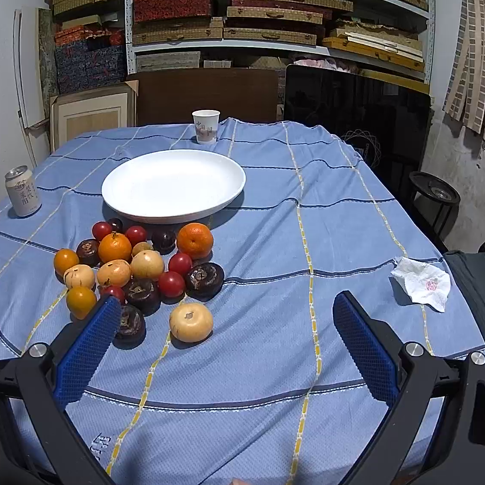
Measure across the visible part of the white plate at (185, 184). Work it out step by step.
Physical size ≈ 25.2 cm
Edge pixels: (101, 191), (245, 182)
Size in pixels = √((245 - 101)² + (191 - 182)²) = 144 px
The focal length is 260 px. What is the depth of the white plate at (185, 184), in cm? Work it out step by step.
Distance from the camera = focal length × physical size / size in pixels = 260 × 25.2 / 144 = 45.5 cm
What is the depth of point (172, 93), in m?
1.395
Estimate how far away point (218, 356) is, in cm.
22.9
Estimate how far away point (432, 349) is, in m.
0.206
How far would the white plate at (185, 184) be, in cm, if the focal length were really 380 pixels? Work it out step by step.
Distance from the camera = focal length × physical size / size in pixels = 380 × 25.2 / 144 = 66.5 cm
